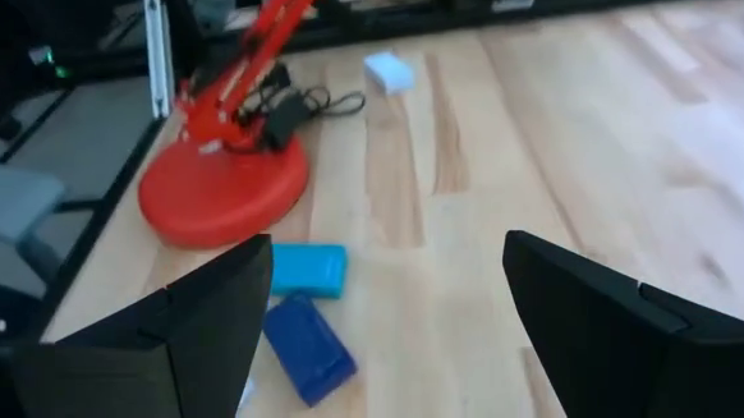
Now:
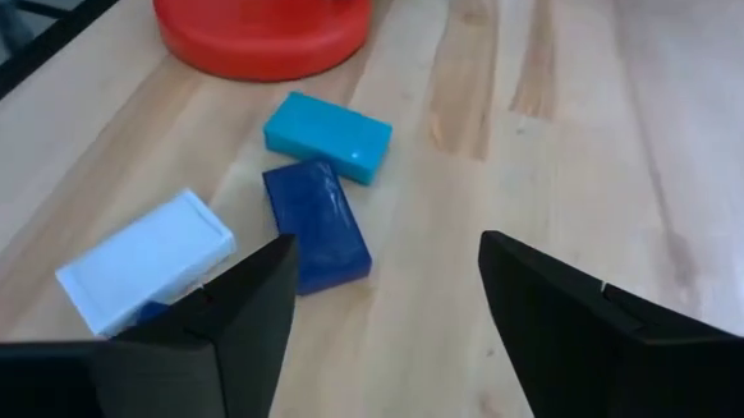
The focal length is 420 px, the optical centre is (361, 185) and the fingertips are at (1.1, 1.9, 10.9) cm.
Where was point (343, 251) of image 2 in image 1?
[331, 360]
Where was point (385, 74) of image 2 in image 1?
[330, 200]
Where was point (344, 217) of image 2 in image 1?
[324, 333]
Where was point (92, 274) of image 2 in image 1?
out of view
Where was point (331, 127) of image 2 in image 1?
[300, 263]
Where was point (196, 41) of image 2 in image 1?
[183, 230]
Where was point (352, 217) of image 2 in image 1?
[330, 331]
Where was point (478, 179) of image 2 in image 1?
[423, 263]
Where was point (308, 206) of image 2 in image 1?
[296, 334]
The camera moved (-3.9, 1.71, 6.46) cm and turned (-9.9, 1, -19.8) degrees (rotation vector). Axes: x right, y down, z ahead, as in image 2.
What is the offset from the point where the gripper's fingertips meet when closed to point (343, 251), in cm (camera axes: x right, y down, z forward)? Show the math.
Same point in image 1: (331, 360)
Lens distortion: small
With the camera's turn undone = (331, 360) rotated by (9.9, -1, 19.8) degrees = (283, 261)
Disparity in x = 283 − 343 = -60 px
Pixels from centre = 283 − 361 = -78 px
Depth = (focal length × move right − pixels from centre × move ahead) / disparity = (420 × (-3.9) − (-78) × 6.46) / (-60) = (-1638 − (-503.88)) / (-60) = -1134.12 / (-60) = 18.9 cm
Right of the camera = (x − centre x) × depth / focal length = (343 − 361) × 18.9 / 420 = -0.8 cm
Down from the camera = (y − centre y) × depth / focal length = (251 − 185) × 18.9 / 420 = 3.0 cm
From the fingertips = (right, down, depth) − fingertips = (-0.8, 3.0, 18.9) − (1.1, 1.9, 10.9) = (-1.9, 1.1, 8.0) cm
Between the fingers? no
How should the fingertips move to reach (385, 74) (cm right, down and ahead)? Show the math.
Same point in image 1: (330, 200)
Lens distortion: small
With the camera's turn undone = (330, 200) rotated by (9.9, -1, 19.8) degrees = (332, 116)
Disparity in x = 332 − 385 = -53 px
Pixels from centre = 332 − 361 = -29 px
Depth = (focal length × move right − pixels from centre × move ahead) / disparity = (420 × (-3.9) − (-29) × 6.46) / (-53) = (-1638 − (-187.34)) / (-53) = -1450.66 / (-53) = 27.4 cm
Right of the camera = (x − centre x) × depth / focal length = (385 − 361) × 27.4 / 420 = 1.6 cm
Down from the camera = (y − centre y) × depth / focal length = (74 − 185) × 27.4 / 420 = -7.2 cm
From the fingertips = (right, down, depth) − fingertips = (1.6, -7.2, 27.4) − (1.1, 1.9, 10.9) = (0.5, -9.1, 16.5) cm
Between the fingers? no
